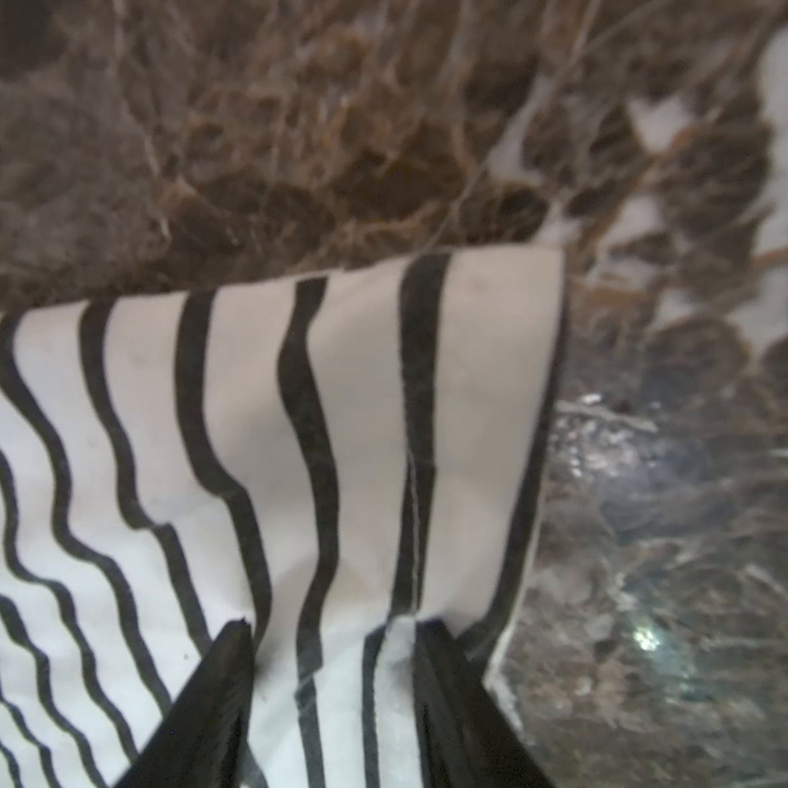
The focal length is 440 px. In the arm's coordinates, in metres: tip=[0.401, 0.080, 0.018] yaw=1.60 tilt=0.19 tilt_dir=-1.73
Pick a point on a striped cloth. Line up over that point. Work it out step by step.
Striped cloth: pixel (2, 502)
Spot straight below the gripper: (336, 636)
Gap right in the picture ≈ -0.075 m
Gap up in the picture ≈ 0.023 m
Picture right, in the arm's axes = (cos(yaw), sin(yaw)) = (cos(1.60), sin(1.60)) = (-0.029, 1.000)
Picture up, in the arm's axes = (-sin(yaw), cos(yaw)) = (-1.000, -0.029)
Move = gap right × picture right + gap up × picture up = -0.075 × (-0.029, 1.000) + 0.023 × (-1.000, -0.029) = (-0.021, -0.076) m
Goal = tip + move = (0.401, 0.080) + (-0.021, -0.076) = (0.380, 0.004) m
Distance to move = √((-0.021)² + (-0.076)²) = 0.079 m
Lined up before the move (within 0.02 m)? 0.079 ≥ 0.02, so no
